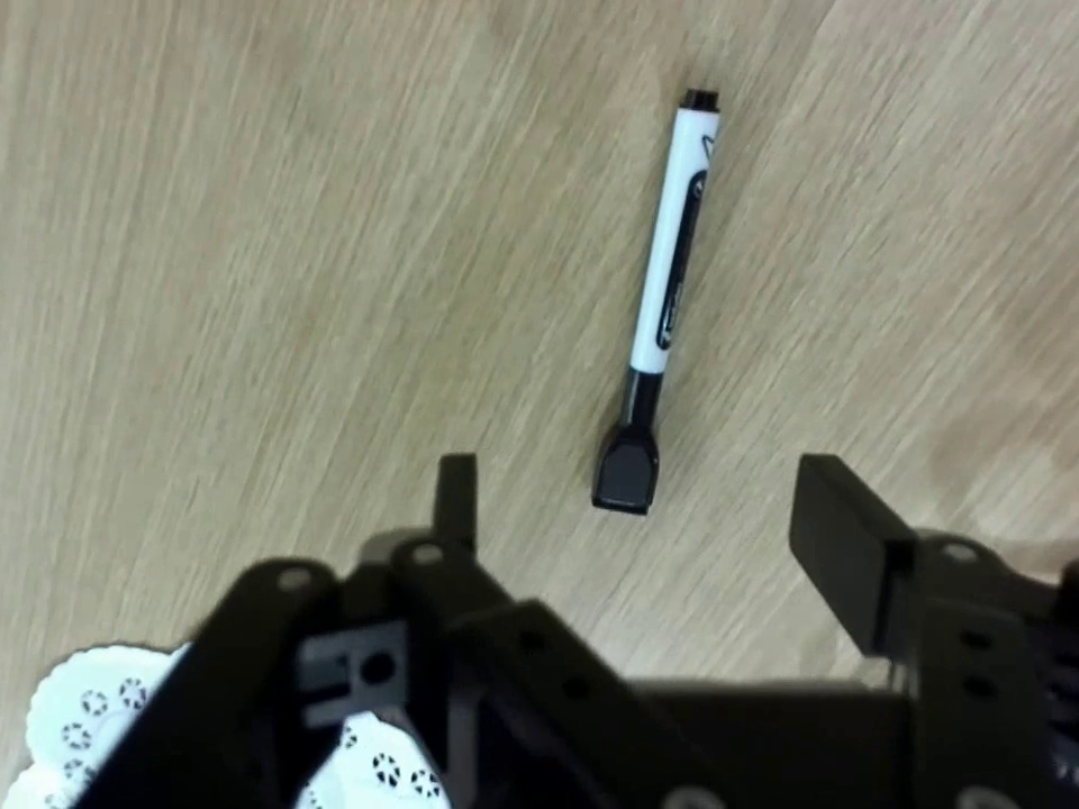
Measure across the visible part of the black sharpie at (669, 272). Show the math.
Physical size ≈ 11.8 cm
Opposite edges: (619, 511), (708, 90)
Size in the image = sqrt((708 - 619)^2 + (511 - 90)^2) = 430 px
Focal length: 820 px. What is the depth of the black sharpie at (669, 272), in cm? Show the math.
Distance = focal length * physical size / size in the image = 820 * 11.8 / 430 = 22.5 cm
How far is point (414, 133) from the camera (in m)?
0.219
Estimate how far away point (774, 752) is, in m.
0.086
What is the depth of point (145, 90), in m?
0.226
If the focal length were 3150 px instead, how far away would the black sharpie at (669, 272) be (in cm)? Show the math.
Distance = focal length * physical size / size in the image = 3150 * 11.8 / 430 = 86.4 cm
